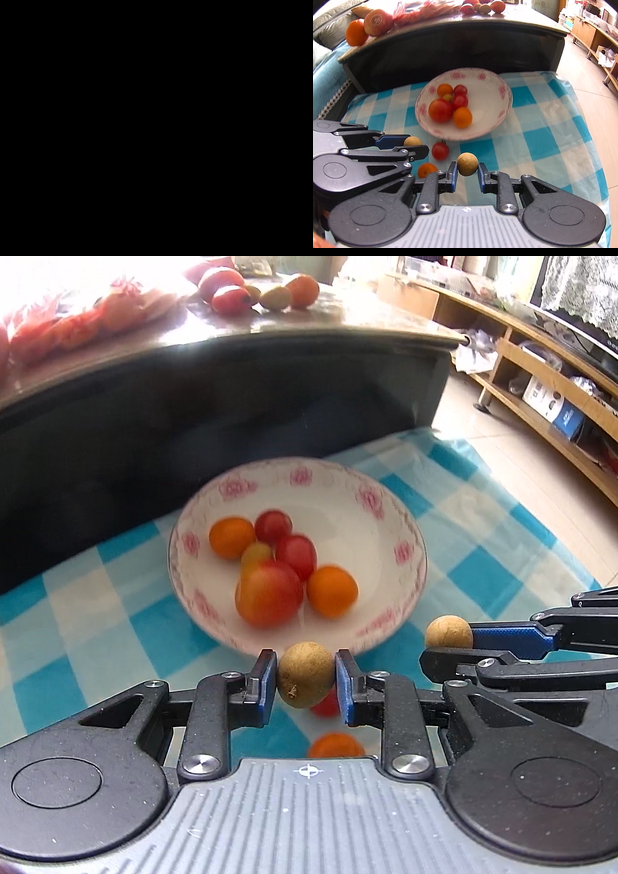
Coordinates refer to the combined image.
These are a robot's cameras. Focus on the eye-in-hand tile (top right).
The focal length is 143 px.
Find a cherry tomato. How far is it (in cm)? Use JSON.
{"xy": [440, 151], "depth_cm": 21.2}
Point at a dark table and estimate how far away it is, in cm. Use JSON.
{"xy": [465, 42], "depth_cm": 25.2}
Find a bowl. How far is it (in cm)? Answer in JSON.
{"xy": [492, 107], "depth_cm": 25.5}
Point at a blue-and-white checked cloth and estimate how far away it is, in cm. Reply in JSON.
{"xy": [551, 133], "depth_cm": 21.8}
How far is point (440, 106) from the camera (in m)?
0.224
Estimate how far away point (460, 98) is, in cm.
24.4
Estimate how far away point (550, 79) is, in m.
0.278
